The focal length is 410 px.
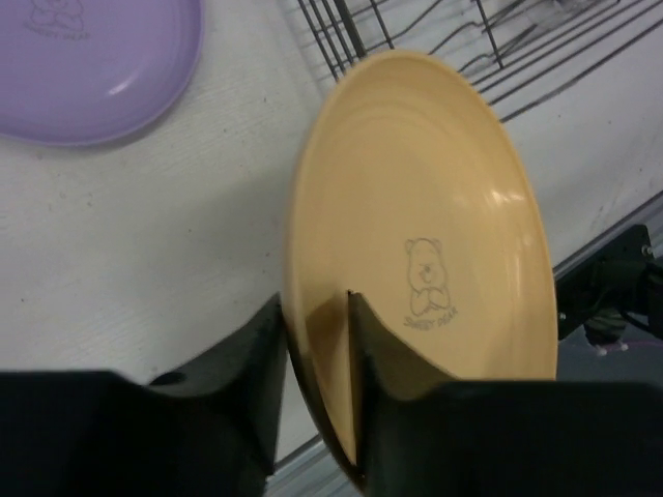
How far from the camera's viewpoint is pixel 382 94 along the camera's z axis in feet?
0.581

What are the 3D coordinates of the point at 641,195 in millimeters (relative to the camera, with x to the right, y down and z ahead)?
(416, -78, 547)

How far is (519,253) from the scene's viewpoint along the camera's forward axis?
0.771 ft

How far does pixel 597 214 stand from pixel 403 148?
0.447 m

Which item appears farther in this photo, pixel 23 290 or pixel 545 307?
pixel 23 290

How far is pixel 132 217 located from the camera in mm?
316

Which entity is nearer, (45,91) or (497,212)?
(497,212)

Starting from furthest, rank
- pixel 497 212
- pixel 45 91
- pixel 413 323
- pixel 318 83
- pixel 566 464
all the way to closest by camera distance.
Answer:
pixel 318 83, pixel 45 91, pixel 497 212, pixel 413 323, pixel 566 464

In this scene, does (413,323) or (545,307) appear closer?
(413,323)

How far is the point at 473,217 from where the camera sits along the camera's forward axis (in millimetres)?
222

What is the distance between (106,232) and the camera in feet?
1.019

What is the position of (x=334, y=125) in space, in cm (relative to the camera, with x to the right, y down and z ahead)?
(-0.2, -5.0, 15.9)

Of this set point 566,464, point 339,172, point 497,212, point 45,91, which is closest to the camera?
point 566,464

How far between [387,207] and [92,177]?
242 millimetres

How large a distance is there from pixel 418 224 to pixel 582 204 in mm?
411

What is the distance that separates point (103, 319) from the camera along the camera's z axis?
1.041ft

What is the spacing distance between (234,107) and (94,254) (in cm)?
16.1

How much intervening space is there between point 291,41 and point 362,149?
0.224 m

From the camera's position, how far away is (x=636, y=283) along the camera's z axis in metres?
0.443

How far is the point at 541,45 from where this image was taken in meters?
0.448

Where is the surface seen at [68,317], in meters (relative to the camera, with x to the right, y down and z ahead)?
(-0.208, 0.051, 0.308)

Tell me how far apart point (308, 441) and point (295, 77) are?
345 millimetres

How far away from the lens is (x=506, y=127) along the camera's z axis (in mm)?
444
